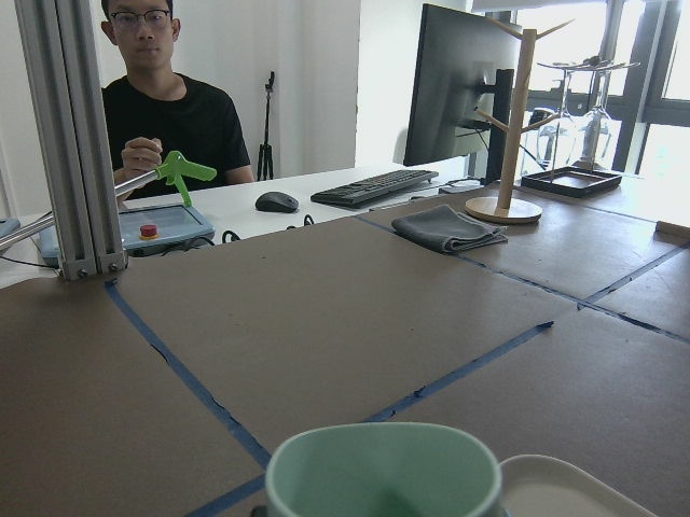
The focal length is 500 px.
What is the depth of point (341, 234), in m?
0.749
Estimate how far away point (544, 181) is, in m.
1.026
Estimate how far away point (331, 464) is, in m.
0.168
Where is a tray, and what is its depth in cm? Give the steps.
Location: (576, 182)
Opposite edges: (521, 182), (620, 182)
Span in the image = 620 - 521 = 99 px
Actual span: about 22.3 cm
Distance from the camera = focal length * actual span / span in the image = 500 * 22.3 / 99 = 112.6 cm
